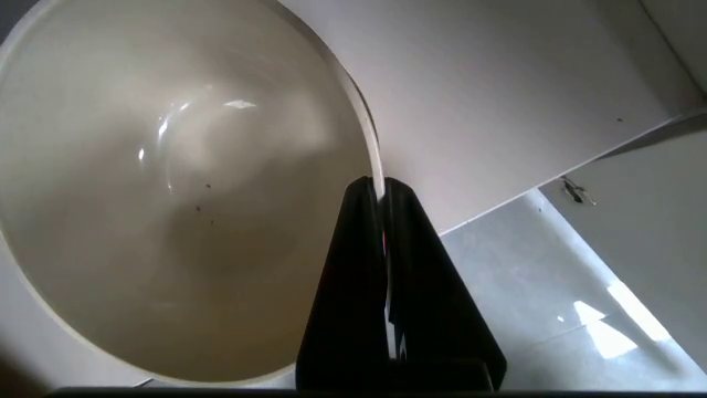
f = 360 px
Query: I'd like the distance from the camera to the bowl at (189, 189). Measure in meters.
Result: 0.191 meters
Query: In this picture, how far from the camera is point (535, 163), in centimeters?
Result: 18.6 centimeters
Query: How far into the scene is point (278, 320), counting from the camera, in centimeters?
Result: 16.3 centimeters
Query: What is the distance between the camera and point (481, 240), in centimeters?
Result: 57.7 centimeters
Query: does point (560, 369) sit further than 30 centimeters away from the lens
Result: yes
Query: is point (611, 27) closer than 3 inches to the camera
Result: no
